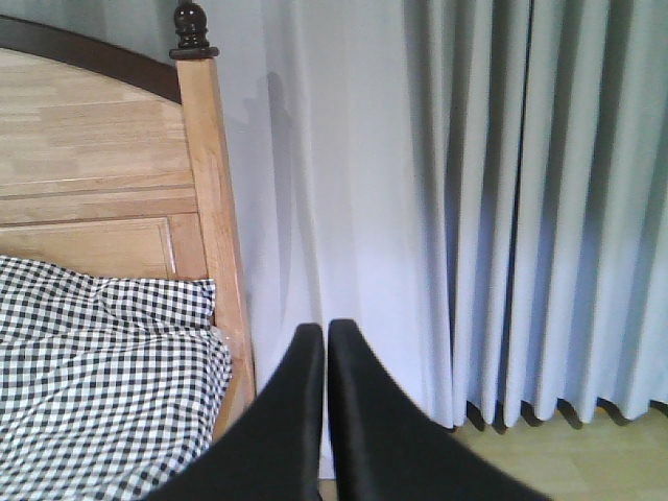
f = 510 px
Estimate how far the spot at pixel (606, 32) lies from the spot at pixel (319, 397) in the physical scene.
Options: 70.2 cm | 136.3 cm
136.3 cm
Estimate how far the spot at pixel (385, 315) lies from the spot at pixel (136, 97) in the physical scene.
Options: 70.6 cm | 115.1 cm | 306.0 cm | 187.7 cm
70.6 cm
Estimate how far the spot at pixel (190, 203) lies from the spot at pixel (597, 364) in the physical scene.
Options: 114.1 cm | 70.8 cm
114.1 cm
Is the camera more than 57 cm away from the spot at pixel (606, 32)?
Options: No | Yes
Yes
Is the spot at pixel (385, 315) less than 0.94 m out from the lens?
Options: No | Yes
No
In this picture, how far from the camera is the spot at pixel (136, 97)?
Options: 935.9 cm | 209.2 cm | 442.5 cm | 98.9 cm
98.9 cm
